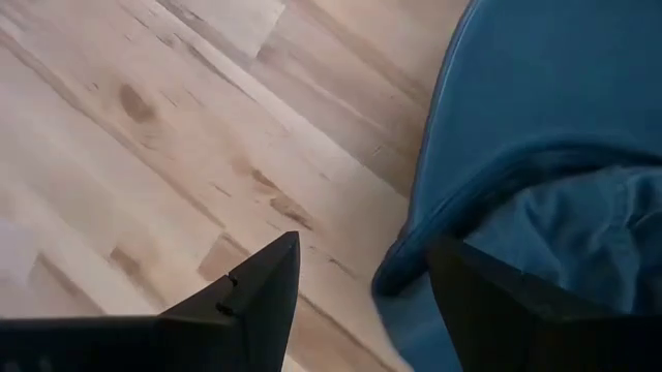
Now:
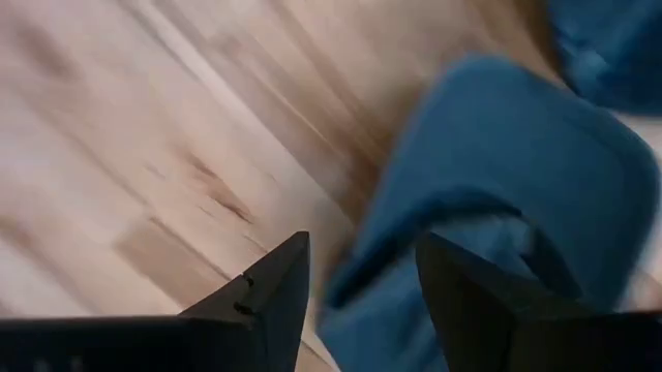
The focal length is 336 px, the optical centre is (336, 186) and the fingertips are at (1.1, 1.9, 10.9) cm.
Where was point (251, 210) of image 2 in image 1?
[312, 216]
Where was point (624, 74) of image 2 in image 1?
out of view
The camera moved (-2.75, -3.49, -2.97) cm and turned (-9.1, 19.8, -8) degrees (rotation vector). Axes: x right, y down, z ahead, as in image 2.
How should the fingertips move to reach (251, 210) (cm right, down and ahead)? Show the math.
Same point in image 1: (312, 216)
Lens distortion: small
Without the rotation = (312, 216) rotated by (9.1, -19.8, 8) degrees = (187, 150)
Disparity in x = 187 - 251 = -64 px
Pixels from centre = 187 - 336 = -149 px
Depth = (focal length * move right - pixels from centre * move ahead) / disparity = (336 * (-2.75) - (-149) * (-2.97)) / (-64) = (-924 - 442.53) / (-64) = -1366.53 / (-64) = 21.4 cm
Right of the camera = (x - centre x) * depth / focal length = (251 - 336) * 21.4 / 336 = -5.4 cm
Down from the camera = (y - centre y) * depth / focal length = (210 - 186) * 21.4 / 336 = 1.5 cm
Offset = (right, down, depth) - fingertips = (-5.4, 1.5, 21.4) - (1.1, 1.9, 10.9) = (-6.5, -0.4, 10.5) cm
If I closed now, would that point be between the fingertips? no
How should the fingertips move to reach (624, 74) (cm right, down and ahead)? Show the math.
Same point in image 1: out of view, so can't triangulate
Depth: about 18.2 cm
Right of the camera: about 15.8 cm
Down from the camera: about -6.1 cm
Offset = (right, down, depth) - fingertips = (15.8, -6.1, 18.2) - (1.1, 1.9, 10.9) = (14.7, -8.0, 7.3) cm
If I closed now, would that point be between the fingertips? no
